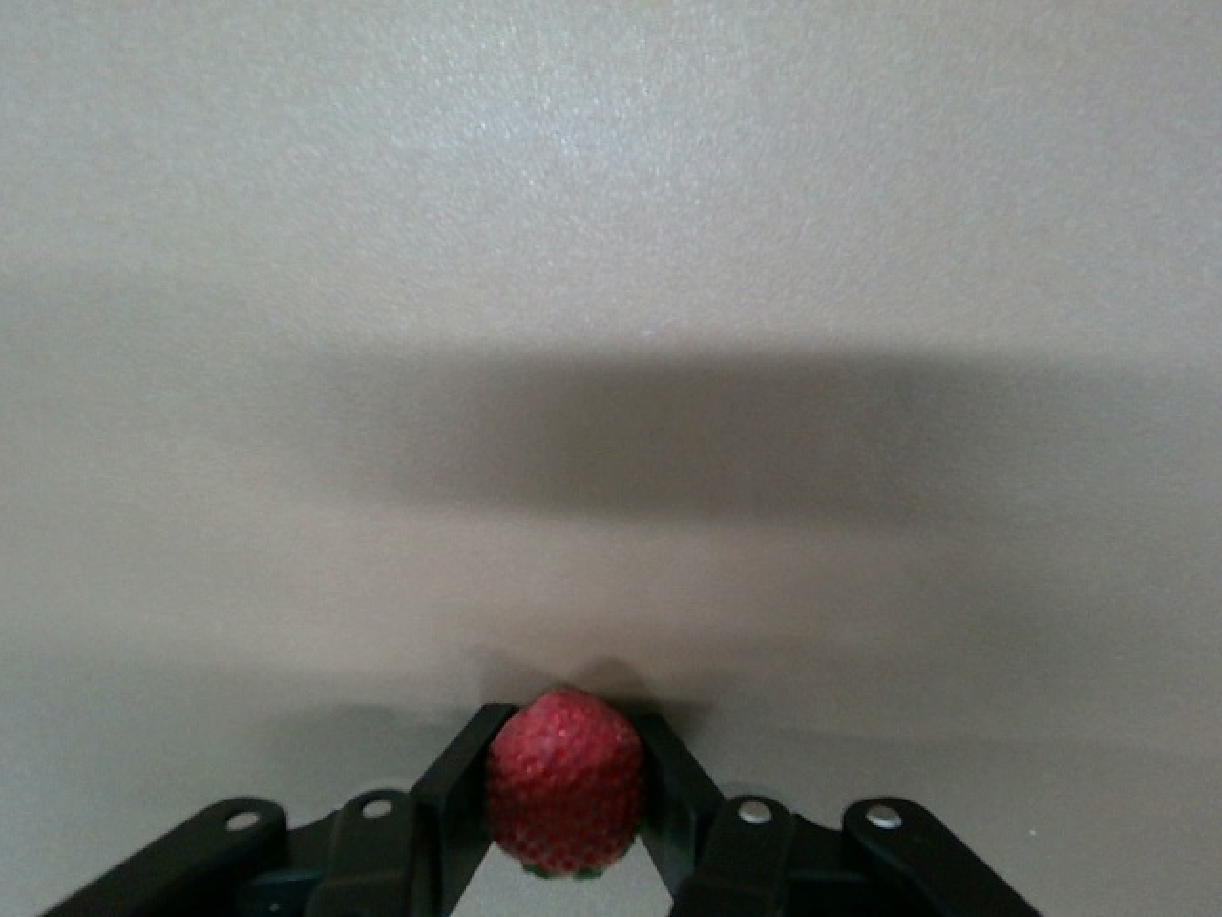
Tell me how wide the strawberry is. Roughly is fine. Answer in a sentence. The real width of the strawberry is roughly 0.03 metres.
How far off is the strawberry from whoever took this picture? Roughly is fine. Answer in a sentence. The photo places the strawberry at a depth of 0.12 metres.
